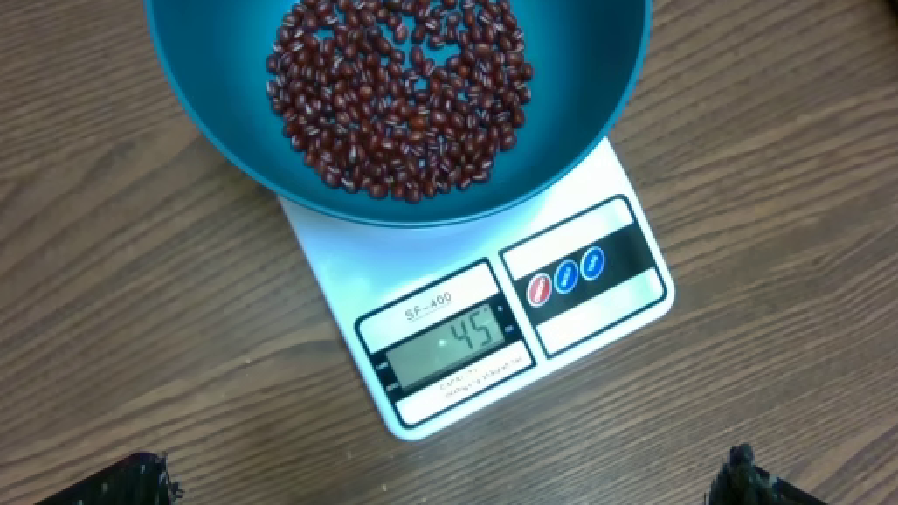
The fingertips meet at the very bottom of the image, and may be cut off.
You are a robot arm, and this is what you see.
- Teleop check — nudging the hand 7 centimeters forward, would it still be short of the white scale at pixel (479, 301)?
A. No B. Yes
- B.
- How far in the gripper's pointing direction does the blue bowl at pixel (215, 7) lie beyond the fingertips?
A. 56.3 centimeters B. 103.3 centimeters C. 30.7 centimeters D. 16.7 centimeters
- D.
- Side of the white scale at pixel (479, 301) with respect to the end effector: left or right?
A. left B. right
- B.
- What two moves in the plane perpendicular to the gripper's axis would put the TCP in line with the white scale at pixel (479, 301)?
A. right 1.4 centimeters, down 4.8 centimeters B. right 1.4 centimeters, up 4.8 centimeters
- A.
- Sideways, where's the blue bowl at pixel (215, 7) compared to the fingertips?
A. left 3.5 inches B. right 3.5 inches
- A.
